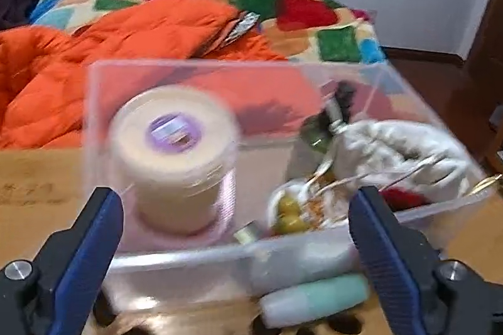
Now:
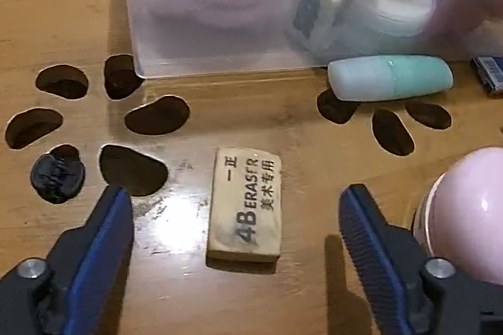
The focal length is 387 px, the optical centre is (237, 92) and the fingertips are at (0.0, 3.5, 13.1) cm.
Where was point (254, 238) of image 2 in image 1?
out of view
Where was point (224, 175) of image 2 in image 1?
out of view
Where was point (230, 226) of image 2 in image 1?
out of view
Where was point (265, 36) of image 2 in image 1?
[212, 277]
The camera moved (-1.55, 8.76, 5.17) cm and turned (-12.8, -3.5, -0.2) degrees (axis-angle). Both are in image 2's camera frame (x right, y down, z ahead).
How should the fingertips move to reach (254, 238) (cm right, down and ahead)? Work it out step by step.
In image 1: out of view, so can't triangulate
Depth ≈ 11.6 cm
Right of the camera ≈ 0.5 cm
Down from the camera ≈ 4.6 cm
Offset = (right, down, depth) − fingertips = (0.5, 4.6, 11.6) − (0.0, 3.5, 13.1) = (0.5, 1.1, -1.5) cm
Is that point where the fingertips would close? yes
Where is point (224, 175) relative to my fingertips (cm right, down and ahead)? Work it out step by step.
In image 1: out of view, so can't triangulate
Depth ≈ 12.9 cm
Right of the camera = (x − centre x) × depth ÷ focal length = (224 − 237) × 12.9 ÷ 387 = -0.4 cm
Down from the camera = (y − centre y) × depth ÷ focal length = (175 − 92) × 12.9 ÷ 387 = 2.8 cm
Offset = (right, down, depth) − fingertips = (-0.4, 2.8, 12.9) − (0.0, 3.5, 13.1) = (-0.4, -0.7, -0.2) cm
Is that point where the fingertips would close? yes
